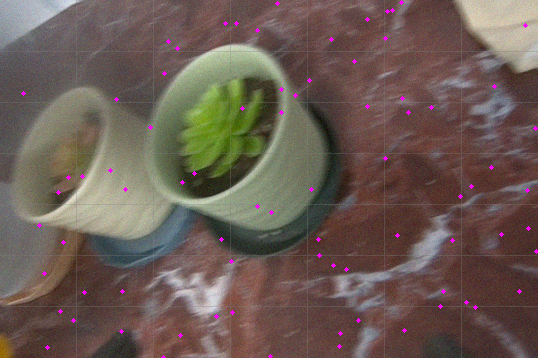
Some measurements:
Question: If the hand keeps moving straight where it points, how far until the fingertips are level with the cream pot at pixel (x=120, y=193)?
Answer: 6.1 in.

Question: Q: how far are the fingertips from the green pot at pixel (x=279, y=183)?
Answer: 4.6 in.

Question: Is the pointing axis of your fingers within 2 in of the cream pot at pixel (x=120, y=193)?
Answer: No.

